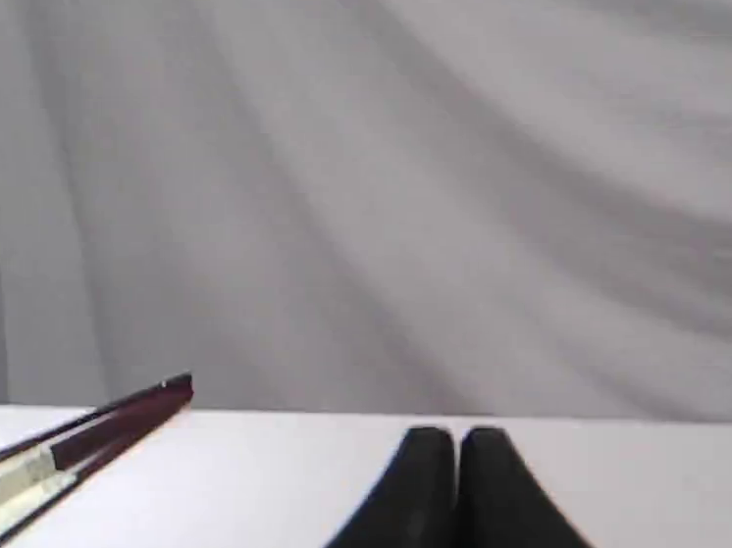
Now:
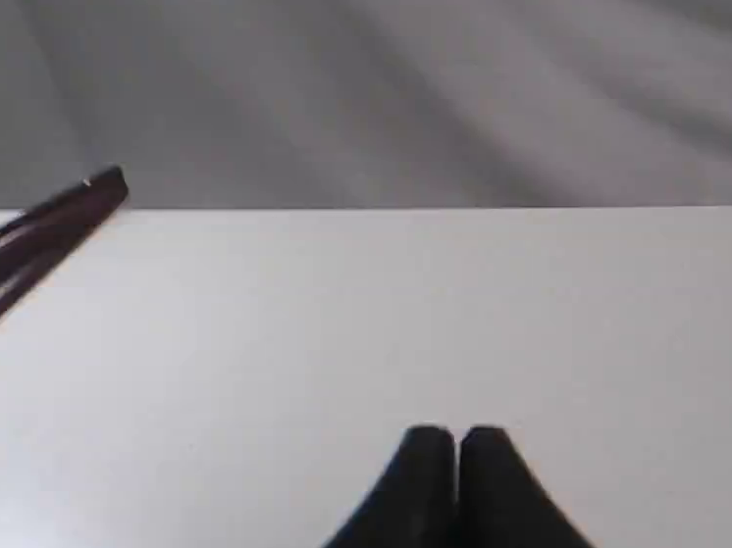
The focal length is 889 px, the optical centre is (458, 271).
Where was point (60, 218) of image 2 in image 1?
[141, 408]
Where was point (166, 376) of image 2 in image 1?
[220, 527]
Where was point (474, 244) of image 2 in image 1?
hidden
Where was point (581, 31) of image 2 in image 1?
[570, 322]
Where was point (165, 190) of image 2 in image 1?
hidden
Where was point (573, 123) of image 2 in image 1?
[564, 403]
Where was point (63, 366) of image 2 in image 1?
[134, 517]
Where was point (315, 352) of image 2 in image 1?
[344, 513]
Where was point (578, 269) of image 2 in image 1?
[562, 462]
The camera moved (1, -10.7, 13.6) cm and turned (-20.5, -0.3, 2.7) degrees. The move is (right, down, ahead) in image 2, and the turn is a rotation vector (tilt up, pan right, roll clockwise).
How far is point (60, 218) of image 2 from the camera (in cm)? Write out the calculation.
In image 1: (141, 408)
Lens distortion: small
With the camera's turn undone = (141, 408) rotated by (20.5, 0.3, -2.7) degrees = (143, 101)
Shift in y = 101 - 218 = -117 px
Pixels from centre = 101 - 271 = -170 px
Depth = (focal length * move down - pixels from centre * move ahead) / shift = (889 * (-10.7) - (-170) * 13.6) / (-117) = (-9512.3 - (-2312)) / (-117) = -7200.3 / (-117) = 61.5 cm
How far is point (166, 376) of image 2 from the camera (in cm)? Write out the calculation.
In image 1: (220, 527)
Lens distortion: small
With the camera's turn undone = (220, 527) rotated by (20.5, 0.3, -2.7) degrees = (238, 212)
Shift in y = 212 - 376 = -164 px
Pixels from centre = 212 - 271 = -59 px
Depth = (focal length * move down - pixels from centre * move ahead) / shift = (889 * (-10.7) - (-59) * 13.6) / (-164) = (-9512.3 - (-802.4)) / (-164) = -8709.9 / (-164) = 53.1 cm
